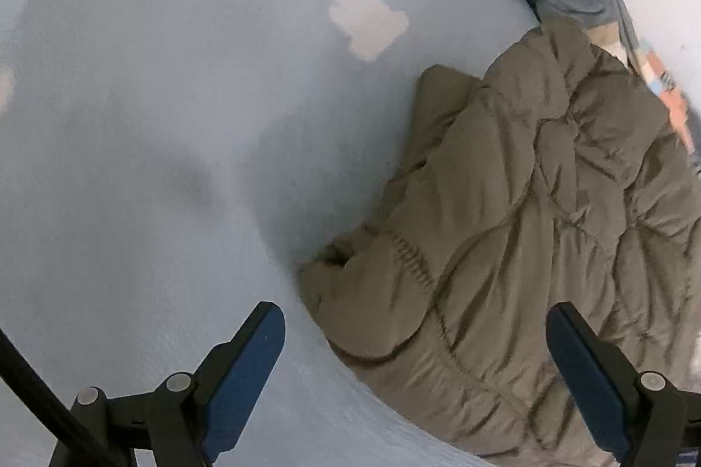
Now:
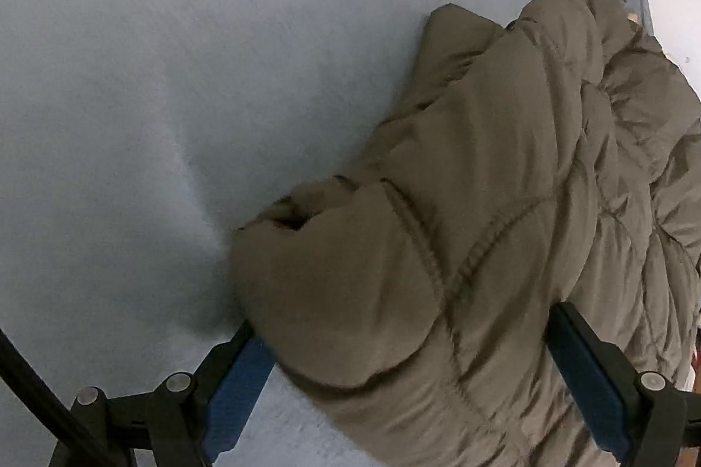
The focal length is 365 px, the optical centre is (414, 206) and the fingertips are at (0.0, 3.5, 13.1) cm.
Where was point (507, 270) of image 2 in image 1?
[471, 278]
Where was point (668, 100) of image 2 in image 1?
[631, 114]
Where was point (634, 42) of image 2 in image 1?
[597, 67]
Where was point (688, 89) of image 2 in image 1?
[651, 99]
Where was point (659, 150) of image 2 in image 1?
[630, 157]
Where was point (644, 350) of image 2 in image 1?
[621, 329]
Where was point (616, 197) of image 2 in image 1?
[575, 211]
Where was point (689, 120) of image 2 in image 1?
[657, 126]
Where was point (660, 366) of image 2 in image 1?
[644, 343]
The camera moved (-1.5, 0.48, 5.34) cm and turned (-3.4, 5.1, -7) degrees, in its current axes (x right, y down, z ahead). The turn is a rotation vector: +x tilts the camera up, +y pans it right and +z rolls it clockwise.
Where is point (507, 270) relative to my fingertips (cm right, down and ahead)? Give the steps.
In image 1: (471, 278)
Lens distortion: small
Corrected for the turn = (471, 278) rotated by (3.4, -5.1, 7) degrees = (430, 260)
Parallax in x = 430 − 507 = -77 px
Pixels from centre = 430 − 414 = 16 px
Depth = (focal length × move right − pixels from centre × move ahead) ÷ parallax = (365 × (-1.5) − 16 × 5.34) ÷ (-77) = (-547.5 − 85.44) ÷ (-77) = -632.94 ÷ (-77) = 8.2 cm
Right of the camera = (x − centre x) × depth ÷ focal length = (507 − 414) × 8.2 ÷ 365 = 2.1 cm
Down from the camera = (y − centre y) × depth ÷ focal length = (270 − 206) × 8.2 ÷ 365 = 1.4 cm
From the fingertips = (right, down, depth) − fingertips = (2.1, 1.4, 8.2) − (0.0, 3.5, 13.1) = (2.1, -2.1, -4.9) cm
Would closing now pinch that exact spot? no
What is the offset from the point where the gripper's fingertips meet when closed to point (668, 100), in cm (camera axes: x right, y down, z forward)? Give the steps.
In image 1: (631, 114)
Lens distortion: too large to triangulate
Depth by eye ≈ 18.9 cm
Right of the camera ≈ 16.7 cm
Down from the camera ≈ -7.0 cm
From the fingertips = (right, down, depth) − fingertips = (16.7, -7.0, 18.9) − (0.0, 3.5, 13.1) = (16.7, -10.5, 5.8) cm
Would closing now pinch that exact spot? no
